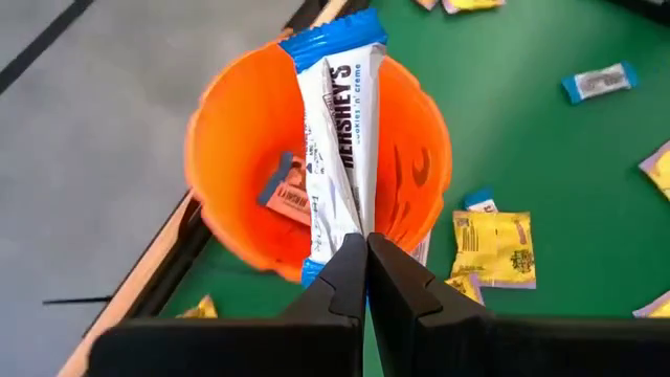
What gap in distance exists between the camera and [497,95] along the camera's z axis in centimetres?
39.9

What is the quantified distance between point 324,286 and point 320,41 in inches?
2.95

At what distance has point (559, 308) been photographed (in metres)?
0.334

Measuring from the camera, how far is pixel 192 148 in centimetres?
21.7

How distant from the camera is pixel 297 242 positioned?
326mm

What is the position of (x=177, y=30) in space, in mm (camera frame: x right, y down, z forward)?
(-670, -674, 1408)

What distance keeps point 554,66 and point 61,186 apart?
149.4 centimetres

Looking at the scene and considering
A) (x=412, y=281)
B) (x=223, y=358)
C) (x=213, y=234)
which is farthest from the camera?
(x=213, y=234)

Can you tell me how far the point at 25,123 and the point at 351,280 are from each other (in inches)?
66.98

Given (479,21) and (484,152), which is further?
(479,21)

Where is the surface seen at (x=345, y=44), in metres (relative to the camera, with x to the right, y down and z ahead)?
(0.003, -0.045, 0.103)

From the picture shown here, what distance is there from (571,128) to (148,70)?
1467 mm

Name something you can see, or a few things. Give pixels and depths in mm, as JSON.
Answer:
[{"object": "white-and-blue candy", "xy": [340, 125], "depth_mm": 104}]

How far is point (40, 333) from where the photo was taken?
1078 mm

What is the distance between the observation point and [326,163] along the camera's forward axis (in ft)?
0.340

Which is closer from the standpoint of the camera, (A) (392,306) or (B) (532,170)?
(A) (392,306)

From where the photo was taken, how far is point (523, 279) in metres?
0.333

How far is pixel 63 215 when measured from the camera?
1178mm
